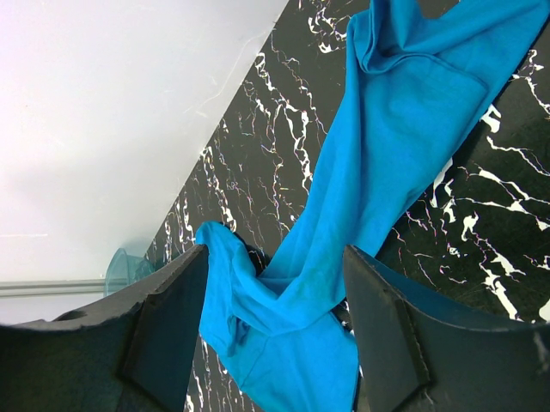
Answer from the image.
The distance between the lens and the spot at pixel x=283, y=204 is 0.458 m.
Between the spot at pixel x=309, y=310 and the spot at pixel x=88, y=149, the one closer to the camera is the spot at pixel x=309, y=310.
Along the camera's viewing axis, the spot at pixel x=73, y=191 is 0.654 m out.
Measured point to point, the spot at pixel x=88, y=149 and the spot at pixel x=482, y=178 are 0.598 m apart.
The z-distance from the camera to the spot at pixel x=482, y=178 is 0.261 m.
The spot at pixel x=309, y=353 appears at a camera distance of 0.382 m.
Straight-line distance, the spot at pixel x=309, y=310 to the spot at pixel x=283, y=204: 0.152 m.
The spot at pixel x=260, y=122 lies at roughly 0.521 m from the camera.
